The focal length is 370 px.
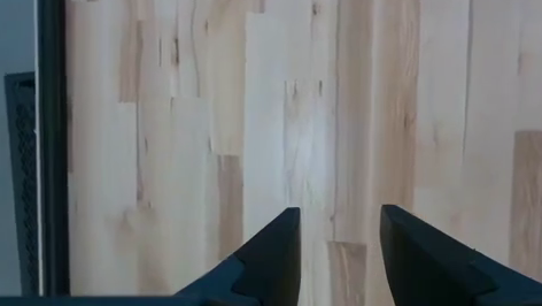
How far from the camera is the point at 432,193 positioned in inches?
13.55

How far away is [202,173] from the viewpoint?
0.417 meters

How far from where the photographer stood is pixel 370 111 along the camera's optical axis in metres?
0.360

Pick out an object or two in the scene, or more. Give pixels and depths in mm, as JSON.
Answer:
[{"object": "table", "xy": [338, 264], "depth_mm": 374}]

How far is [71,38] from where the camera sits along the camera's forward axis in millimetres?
462

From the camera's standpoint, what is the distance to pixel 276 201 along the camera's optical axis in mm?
392

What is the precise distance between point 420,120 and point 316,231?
0.500 feet

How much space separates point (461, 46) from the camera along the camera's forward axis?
332mm

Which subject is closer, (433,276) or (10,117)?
(433,276)

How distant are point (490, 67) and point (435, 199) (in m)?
0.133

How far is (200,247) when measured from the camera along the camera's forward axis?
421mm

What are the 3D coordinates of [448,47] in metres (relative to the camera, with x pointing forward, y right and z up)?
(0.336, 0.167, 0.099)

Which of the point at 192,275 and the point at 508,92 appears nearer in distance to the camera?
the point at 508,92

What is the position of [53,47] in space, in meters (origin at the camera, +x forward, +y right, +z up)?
(0.455, -0.252, 0.122)

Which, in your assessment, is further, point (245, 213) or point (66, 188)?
point (66, 188)

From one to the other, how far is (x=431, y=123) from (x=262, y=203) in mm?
189

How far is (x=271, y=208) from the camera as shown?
15.51 inches

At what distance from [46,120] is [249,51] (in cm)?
25.8
